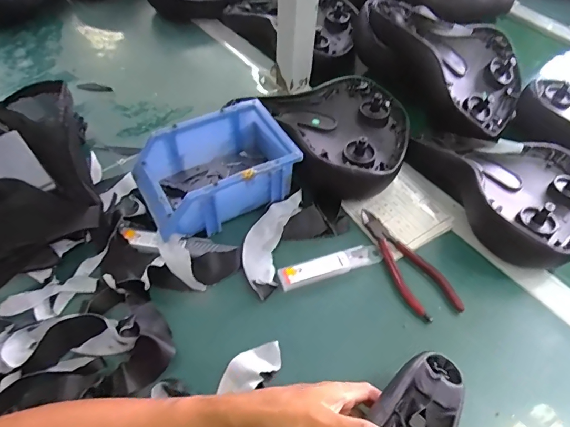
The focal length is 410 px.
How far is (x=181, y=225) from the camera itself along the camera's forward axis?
1.498 feet

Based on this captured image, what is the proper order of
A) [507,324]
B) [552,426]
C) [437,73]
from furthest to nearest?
1. [437,73]
2. [507,324]
3. [552,426]

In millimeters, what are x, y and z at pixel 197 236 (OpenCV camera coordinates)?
(-105, 28, 481)

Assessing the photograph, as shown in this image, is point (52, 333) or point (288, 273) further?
point (288, 273)

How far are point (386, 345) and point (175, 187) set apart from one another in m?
0.32

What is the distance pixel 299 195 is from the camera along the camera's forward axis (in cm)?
51.5

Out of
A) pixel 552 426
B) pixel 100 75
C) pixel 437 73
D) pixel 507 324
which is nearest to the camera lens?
pixel 552 426

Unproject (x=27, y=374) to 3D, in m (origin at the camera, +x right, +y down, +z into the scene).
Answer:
(-0.240, 0.150, 0.362)

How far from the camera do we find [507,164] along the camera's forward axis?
1.802 ft

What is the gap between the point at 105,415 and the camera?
30.0 centimetres

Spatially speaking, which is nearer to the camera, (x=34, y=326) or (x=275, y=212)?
(x=34, y=326)

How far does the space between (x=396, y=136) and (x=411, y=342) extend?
11.22 inches

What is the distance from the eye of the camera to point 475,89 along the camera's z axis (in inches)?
24.65

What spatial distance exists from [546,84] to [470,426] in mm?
526

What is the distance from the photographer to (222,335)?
1.352 feet

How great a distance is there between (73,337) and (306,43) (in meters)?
0.51

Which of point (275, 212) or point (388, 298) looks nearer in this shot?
point (388, 298)

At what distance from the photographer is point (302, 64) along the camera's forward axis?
64.9cm

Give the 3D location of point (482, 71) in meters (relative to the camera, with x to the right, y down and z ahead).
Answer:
(0.297, -0.211, 0.634)

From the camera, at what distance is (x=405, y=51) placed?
62.7 centimetres

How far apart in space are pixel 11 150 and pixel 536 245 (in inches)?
24.71

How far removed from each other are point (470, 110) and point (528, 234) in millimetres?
217

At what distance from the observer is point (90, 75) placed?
741 mm
